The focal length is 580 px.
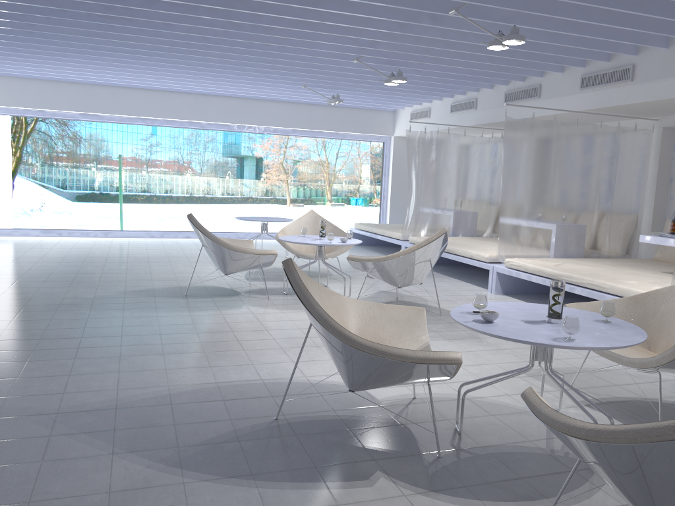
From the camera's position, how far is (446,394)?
3137 millimetres

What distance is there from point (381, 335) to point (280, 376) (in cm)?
70

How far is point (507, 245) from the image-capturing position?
6199 mm

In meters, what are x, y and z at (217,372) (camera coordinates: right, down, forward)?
(-0.68, 0.68, 3.32)

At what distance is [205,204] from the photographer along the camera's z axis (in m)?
11.8

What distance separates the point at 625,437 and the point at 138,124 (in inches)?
374

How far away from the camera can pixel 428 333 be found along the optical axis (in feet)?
14.5

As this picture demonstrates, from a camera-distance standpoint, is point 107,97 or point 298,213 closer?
point 107,97

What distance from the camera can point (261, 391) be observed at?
3.06 meters

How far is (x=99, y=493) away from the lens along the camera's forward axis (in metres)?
2.03

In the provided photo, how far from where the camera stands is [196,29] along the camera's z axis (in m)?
5.66

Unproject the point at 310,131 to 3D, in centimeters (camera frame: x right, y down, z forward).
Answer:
(-50, -221, 1061)

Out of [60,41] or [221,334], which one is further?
[60,41]

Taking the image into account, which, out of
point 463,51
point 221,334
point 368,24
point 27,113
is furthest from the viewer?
point 27,113

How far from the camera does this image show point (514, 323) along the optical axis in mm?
2529

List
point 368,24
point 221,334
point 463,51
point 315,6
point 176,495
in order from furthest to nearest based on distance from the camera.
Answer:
point 463,51, point 368,24, point 315,6, point 221,334, point 176,495

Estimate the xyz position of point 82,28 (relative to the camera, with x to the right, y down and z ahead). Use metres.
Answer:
(-2.47, -2.17, 5.65)

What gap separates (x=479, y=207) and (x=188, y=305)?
502 centimetres

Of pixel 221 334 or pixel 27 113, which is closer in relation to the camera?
pixel 221 334

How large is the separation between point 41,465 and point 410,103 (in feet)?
28.5

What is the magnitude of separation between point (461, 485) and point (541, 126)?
16.0 feet

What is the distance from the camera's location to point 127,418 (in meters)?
2.65

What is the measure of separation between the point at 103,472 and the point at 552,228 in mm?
5423
